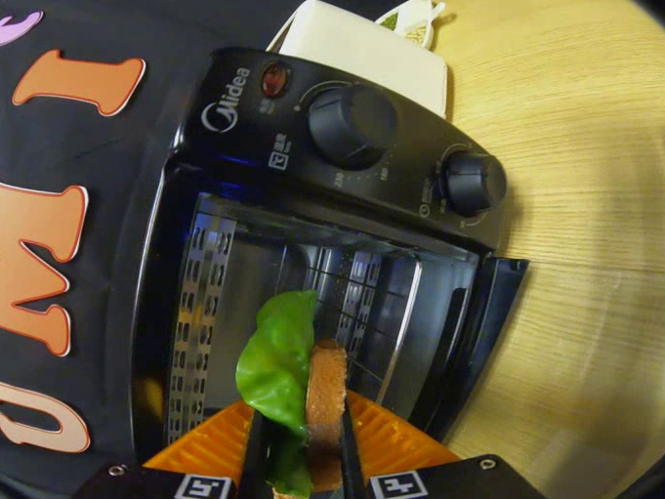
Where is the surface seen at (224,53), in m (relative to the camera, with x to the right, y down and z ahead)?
(-0.034, -0.077, 0.084)

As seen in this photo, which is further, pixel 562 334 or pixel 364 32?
pixel 364 32

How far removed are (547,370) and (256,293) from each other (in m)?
0.267

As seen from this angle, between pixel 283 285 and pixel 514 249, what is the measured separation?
0.223 metres

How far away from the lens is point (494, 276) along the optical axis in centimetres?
15.4

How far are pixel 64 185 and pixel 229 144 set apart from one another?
540 millimetres

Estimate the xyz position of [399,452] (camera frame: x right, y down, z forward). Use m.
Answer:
(0.024, 0.074, 0.082)

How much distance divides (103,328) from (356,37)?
608mm

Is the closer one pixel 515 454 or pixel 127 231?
pixel 515 454

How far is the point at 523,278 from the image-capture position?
0.166 m

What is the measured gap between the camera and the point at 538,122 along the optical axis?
16.5cm

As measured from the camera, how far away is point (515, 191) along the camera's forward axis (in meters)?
0.181

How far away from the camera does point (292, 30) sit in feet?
0.531

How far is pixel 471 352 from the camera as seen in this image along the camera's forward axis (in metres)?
0.155

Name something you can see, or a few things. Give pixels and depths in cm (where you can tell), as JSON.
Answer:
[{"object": "wooden desk", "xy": [600, 270]}, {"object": "green lettuce leaf", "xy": [277, 359]}, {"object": "large knob", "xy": [352, 126]}, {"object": "smaller knob", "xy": [473, 184], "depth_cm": 12.1}, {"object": "cream box", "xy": [365, 53], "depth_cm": 18.1}, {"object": "small packet", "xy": [416, 20]}]

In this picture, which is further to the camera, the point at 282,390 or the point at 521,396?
the point at 521,396

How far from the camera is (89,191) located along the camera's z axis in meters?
0.425

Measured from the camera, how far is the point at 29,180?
36.5 cm
